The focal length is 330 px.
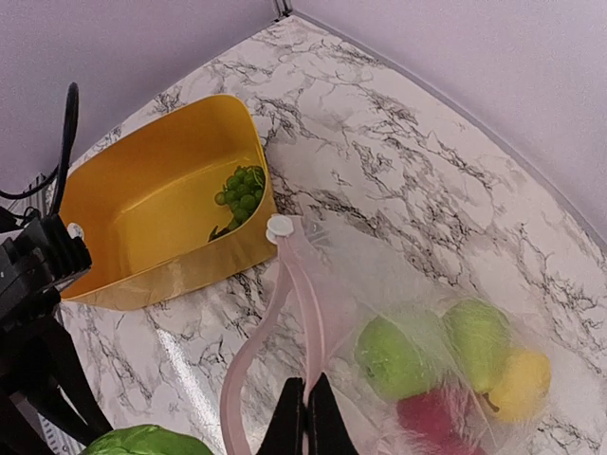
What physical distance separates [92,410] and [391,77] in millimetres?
568

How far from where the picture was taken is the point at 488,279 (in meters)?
0.327

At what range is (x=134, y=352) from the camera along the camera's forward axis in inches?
15.11

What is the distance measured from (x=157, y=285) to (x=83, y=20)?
1.830 ft

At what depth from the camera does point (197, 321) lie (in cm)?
38.4

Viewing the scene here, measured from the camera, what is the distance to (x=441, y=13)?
36.0 cm

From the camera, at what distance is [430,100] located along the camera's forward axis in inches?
17.89

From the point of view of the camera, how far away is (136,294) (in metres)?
0.344

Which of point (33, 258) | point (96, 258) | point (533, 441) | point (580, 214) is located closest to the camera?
point (33, 258)

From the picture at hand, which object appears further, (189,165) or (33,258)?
(189,165)

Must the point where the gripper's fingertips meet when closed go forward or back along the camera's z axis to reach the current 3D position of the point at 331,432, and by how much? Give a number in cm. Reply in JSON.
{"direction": "back", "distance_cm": 3.0}

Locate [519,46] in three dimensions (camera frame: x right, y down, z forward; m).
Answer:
(0.268, -0.213, 0.288)

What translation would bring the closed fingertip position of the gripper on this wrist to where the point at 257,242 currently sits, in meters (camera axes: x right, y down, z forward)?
(-0.041, -0.034, 0.244)

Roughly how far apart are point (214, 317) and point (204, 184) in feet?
0.643

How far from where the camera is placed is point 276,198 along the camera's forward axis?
43.5cm

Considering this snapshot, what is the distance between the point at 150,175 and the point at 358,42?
463 mm

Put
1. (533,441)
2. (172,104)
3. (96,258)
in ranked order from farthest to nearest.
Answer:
1. (172,104)
2. (96,258)
3. (533,441)

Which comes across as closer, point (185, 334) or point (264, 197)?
point (264, 197)

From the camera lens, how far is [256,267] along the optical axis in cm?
39.8

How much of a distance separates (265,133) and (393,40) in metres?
0.280

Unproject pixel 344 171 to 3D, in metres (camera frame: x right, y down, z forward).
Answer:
(0.066, -0.072, 0.432)

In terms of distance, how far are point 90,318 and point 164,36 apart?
58.4cm

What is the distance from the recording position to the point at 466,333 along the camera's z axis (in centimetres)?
24.4

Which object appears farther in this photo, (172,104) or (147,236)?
(172,104)

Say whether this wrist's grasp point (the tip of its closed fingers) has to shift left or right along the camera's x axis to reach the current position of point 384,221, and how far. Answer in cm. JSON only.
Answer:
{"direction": "right", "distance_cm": 10.7}

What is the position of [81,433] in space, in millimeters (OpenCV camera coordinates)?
(-122, 119, 131)

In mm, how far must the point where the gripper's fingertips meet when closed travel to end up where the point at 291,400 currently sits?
17
